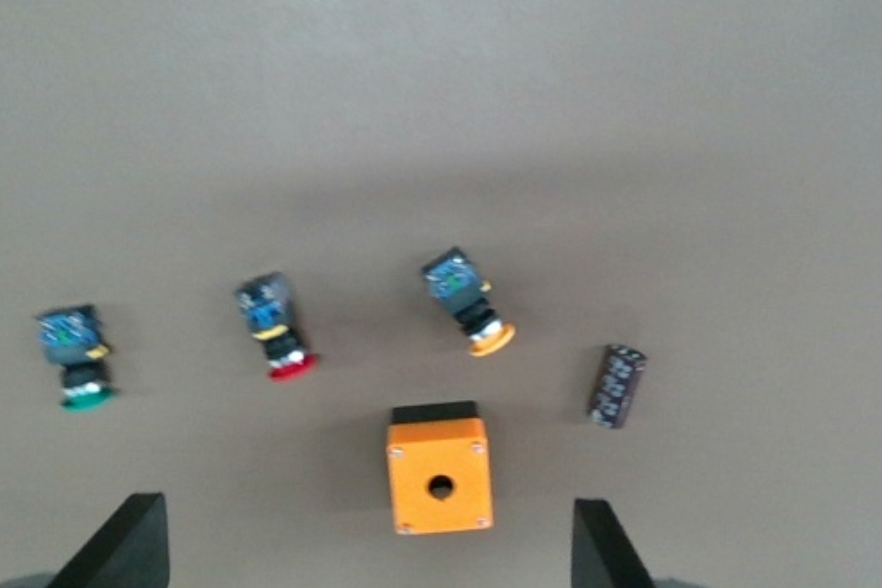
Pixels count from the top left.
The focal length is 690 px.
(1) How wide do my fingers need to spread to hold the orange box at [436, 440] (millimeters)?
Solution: 74 mm
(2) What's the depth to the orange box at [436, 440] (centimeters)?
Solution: 52 cm
